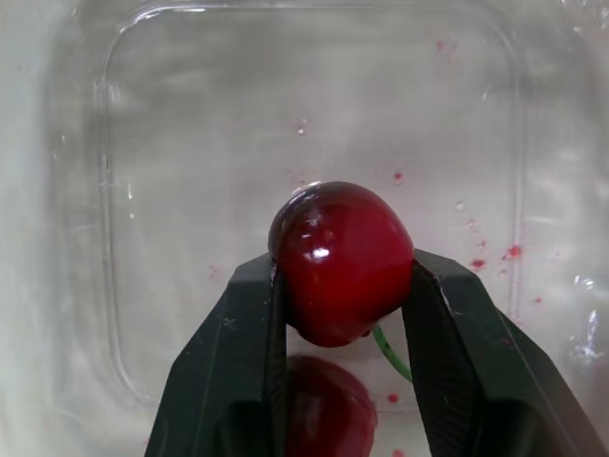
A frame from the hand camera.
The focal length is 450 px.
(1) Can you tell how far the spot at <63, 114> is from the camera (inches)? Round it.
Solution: Somewhere near 4 inches.
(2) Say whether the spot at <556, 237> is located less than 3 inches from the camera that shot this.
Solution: nope
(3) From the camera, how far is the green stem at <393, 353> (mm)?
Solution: About 106 millimeters from the camera.
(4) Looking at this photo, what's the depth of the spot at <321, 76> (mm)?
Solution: Looks like 104 millimeters.
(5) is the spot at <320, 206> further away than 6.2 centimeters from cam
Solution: yep
